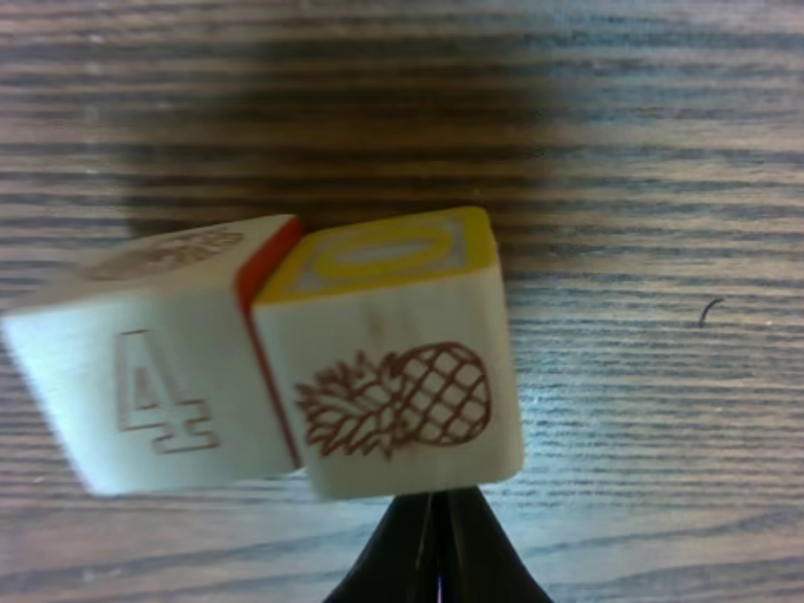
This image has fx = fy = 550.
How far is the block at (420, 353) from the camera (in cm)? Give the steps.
Actual size ≈ 2.8 cm
Opposite edges: (275, 375), (508, 340)
Apparent size = √((508 - 275)² + (375 - 340)²) = 236 px
Distance = focal length × actual size / apparent size = 550 × 2.8 / 236 = 6.5 cm
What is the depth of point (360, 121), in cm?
8.3
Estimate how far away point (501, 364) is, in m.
0.06
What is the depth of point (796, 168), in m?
0.09
